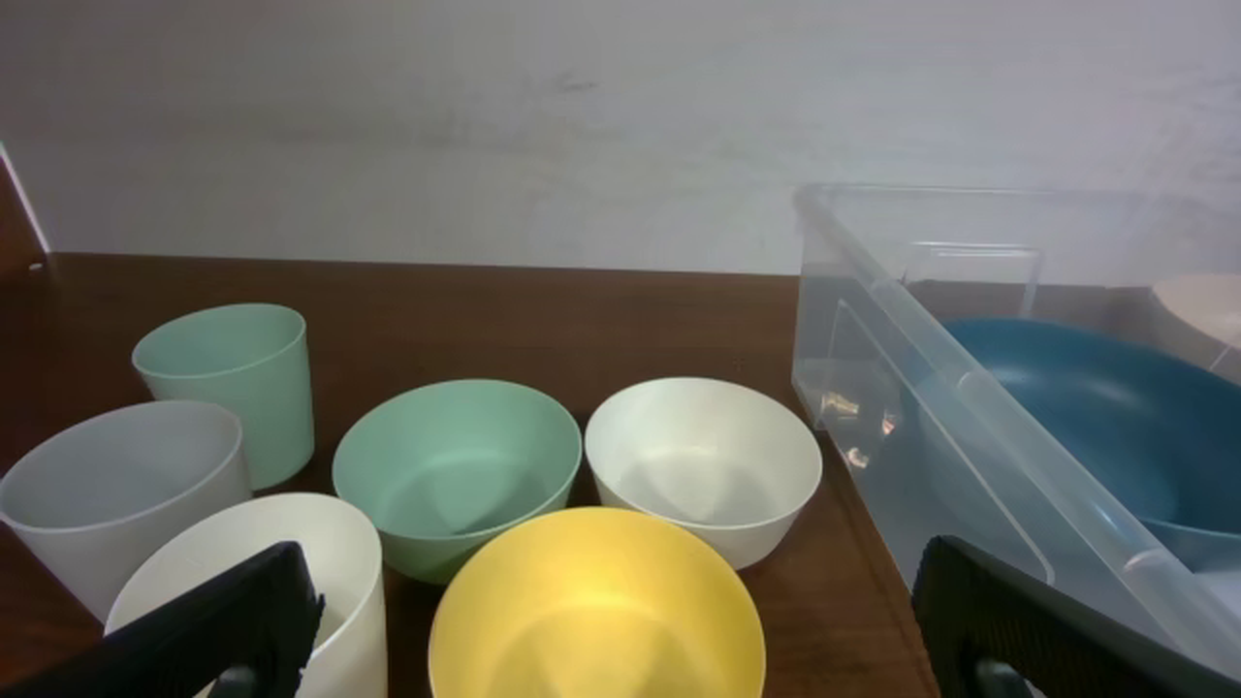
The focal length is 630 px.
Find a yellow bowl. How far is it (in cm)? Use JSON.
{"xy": [596, 609], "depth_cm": 28.3}
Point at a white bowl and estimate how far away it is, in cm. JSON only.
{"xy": [704, 456], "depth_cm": 37.9}
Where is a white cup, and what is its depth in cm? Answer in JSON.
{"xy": [136, 474], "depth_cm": 27.5}
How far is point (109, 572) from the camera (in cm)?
22.4
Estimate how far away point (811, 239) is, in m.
0.39
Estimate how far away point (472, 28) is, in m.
0.52
